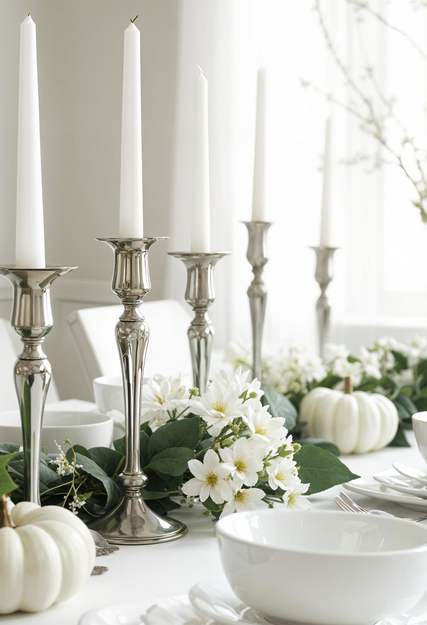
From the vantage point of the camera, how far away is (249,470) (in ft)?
2.61

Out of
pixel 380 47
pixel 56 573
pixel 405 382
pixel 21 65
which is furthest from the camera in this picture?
pixel 380 47

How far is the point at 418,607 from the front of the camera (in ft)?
1.94

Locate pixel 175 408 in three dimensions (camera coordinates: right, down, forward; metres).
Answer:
(-0.04, 0.11, 0.93)

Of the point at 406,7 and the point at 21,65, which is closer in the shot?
the point at 21,65

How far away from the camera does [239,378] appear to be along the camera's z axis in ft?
2.85

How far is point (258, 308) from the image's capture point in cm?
129

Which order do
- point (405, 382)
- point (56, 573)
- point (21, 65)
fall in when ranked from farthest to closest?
point (405, 382), point (21, 65), point (56, 573)

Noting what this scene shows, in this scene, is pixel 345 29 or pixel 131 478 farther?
pixel 345 29

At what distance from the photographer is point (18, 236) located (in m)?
0.74

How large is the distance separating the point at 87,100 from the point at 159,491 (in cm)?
291

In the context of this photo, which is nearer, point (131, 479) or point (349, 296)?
point (131, 479)

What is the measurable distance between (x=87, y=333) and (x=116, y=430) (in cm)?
72

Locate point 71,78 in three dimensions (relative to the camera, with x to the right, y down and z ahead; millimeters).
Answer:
(-601, -989, 3576)

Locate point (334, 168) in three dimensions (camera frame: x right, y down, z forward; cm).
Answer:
(44, -52, 310)

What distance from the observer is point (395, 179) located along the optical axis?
3.15 m

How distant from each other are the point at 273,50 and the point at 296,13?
0.16 m

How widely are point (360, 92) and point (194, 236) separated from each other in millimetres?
2210

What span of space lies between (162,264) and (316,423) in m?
2.19

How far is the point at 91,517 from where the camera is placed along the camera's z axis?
0.85 m

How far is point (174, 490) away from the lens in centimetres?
88

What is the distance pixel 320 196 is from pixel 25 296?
2.53 metres

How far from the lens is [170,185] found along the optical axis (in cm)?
331
